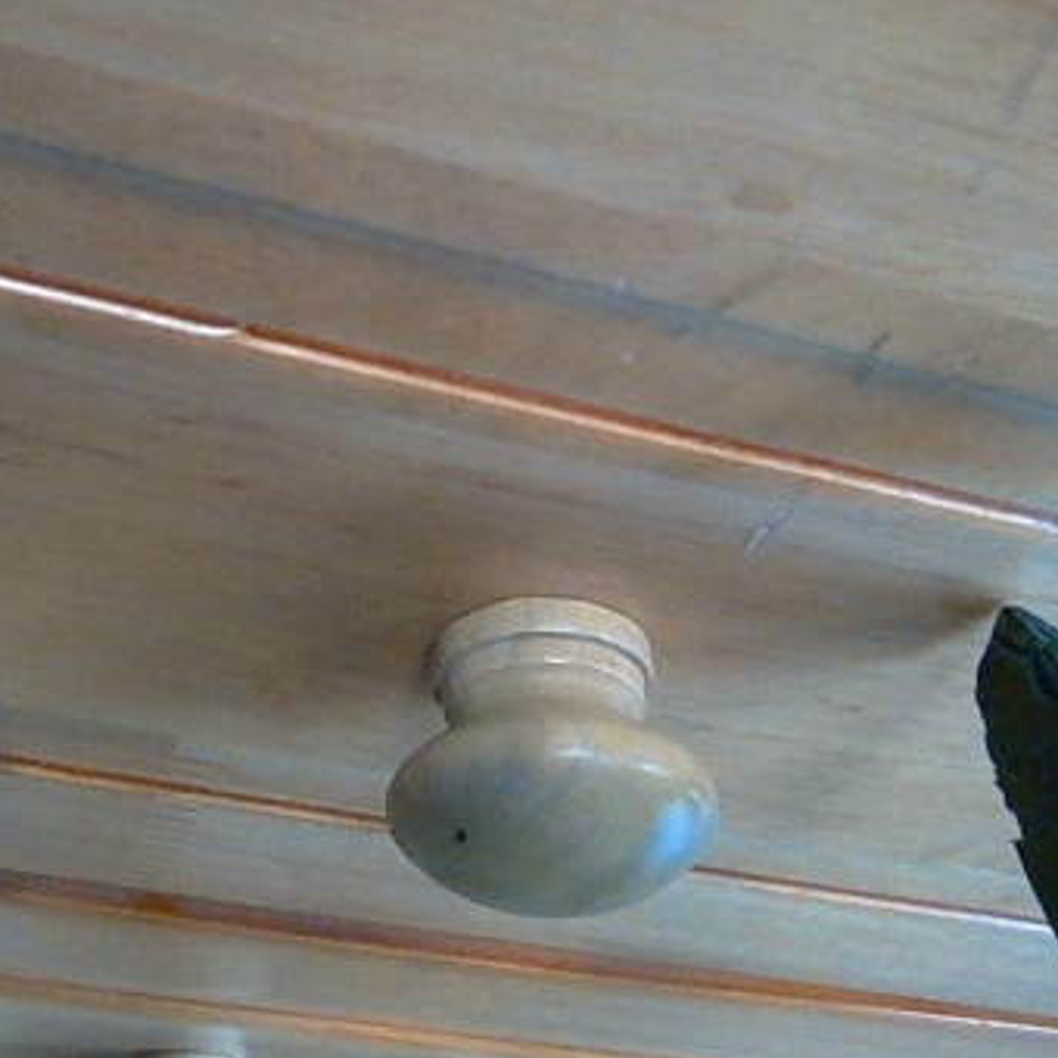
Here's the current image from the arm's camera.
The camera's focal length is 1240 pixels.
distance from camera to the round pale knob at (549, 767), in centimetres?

8.8 centimetres

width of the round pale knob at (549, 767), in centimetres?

2.1 centimetres

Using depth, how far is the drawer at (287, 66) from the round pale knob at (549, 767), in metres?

0.053 metres

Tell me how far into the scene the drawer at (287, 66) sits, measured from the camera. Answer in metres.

0.063 metres

